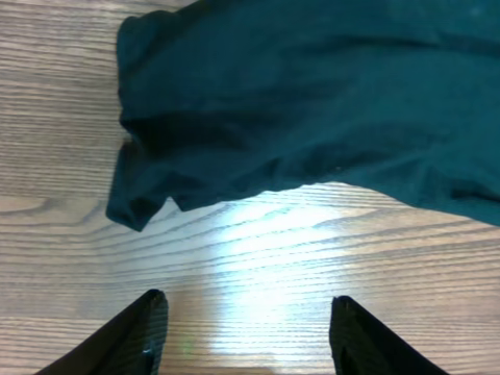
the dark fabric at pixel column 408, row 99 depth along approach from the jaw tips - 16.5 centimetres
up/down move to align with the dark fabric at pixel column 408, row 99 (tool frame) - 2.5 centimetres up
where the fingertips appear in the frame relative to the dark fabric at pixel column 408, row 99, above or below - below
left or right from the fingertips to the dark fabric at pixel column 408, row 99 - right
